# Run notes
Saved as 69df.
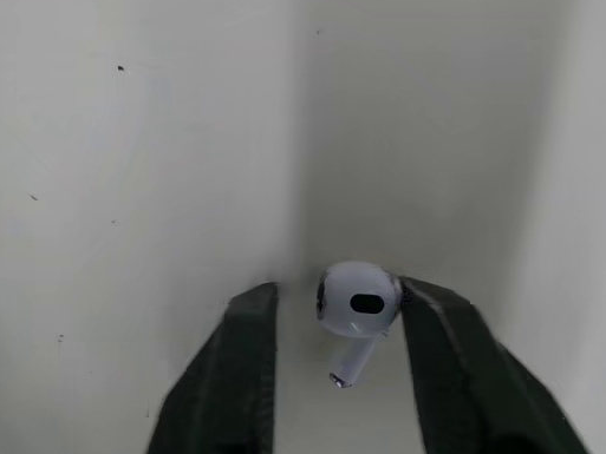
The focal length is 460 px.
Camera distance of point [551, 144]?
3.6 inches.
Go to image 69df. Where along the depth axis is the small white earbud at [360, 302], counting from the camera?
3.5 inches.
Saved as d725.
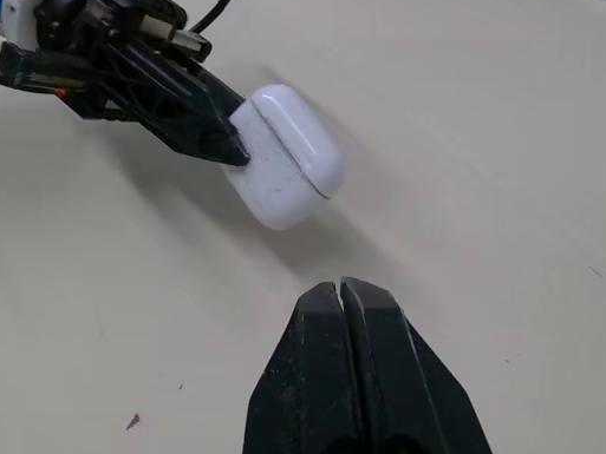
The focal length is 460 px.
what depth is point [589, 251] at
10.0 inches.
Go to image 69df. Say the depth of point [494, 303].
4.0 inches.
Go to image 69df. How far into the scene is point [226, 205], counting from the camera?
3.7 inches.
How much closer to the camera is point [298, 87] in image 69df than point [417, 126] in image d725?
8.9 inches.
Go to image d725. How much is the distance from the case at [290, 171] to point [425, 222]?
4.5 inches.
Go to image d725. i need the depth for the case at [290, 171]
6.9 inches.
